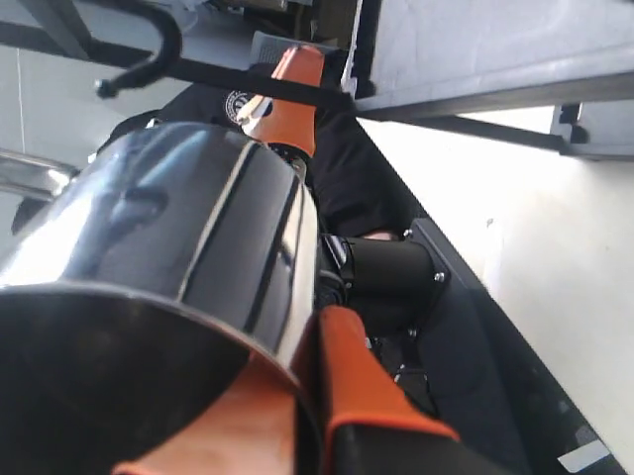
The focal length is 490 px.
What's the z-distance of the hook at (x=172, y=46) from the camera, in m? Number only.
0.122
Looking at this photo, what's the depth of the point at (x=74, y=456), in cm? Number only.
12.5
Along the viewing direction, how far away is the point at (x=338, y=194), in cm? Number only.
78.4
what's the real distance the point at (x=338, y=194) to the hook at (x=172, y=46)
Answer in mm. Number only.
666
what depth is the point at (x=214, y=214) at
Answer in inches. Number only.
3.9
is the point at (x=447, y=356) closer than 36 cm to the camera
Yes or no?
No.
